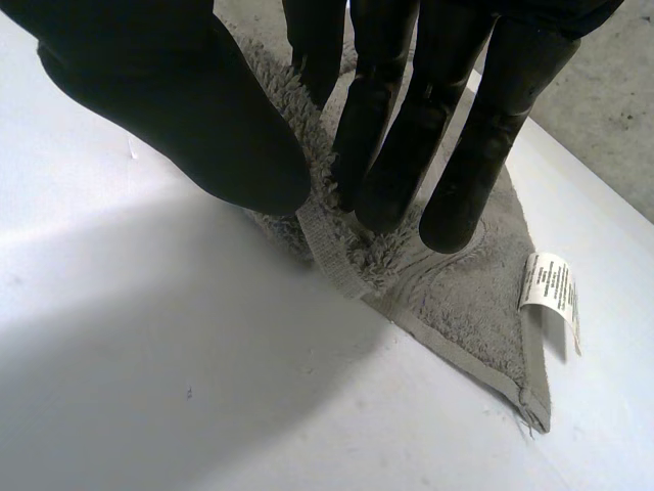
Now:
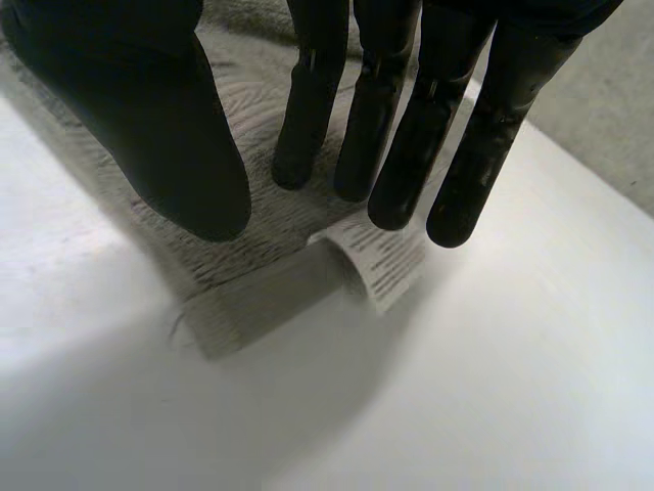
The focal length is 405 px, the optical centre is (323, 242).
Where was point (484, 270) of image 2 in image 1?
[627, 343]
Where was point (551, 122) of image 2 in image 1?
[627, 183]
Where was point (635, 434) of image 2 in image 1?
out of view
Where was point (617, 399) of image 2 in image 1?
out of view
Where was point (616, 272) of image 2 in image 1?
out of view
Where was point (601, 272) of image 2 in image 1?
out of view
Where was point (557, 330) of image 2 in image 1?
out of view
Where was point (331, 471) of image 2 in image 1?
out of view
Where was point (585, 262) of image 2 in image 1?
out of view
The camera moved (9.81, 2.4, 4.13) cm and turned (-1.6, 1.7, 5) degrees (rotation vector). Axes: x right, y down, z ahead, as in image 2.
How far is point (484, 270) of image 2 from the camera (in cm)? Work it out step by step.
In image 1: (627, 343)
Lens distortion: small
With the camera's turn undone = (627, 343) rotated by (1.6, -1.7, -5) degrees = (614, 303)
Disparity in x = 614 − 484 = 130 px
Pixels from centre = 614 − 323 = 291 px
Depth = (focal length × move right − pixels from centre × move ahead) / disparity = (405 × 9.81 − 291 × 4.13) / 130 = (3973.05 − 1201.83) / 130 = 2771.22 / 130 = 21.3 cm
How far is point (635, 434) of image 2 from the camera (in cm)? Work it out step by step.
In image 1: out of view, so can't triangulate
Depth by eye ≈ 17.7 cm
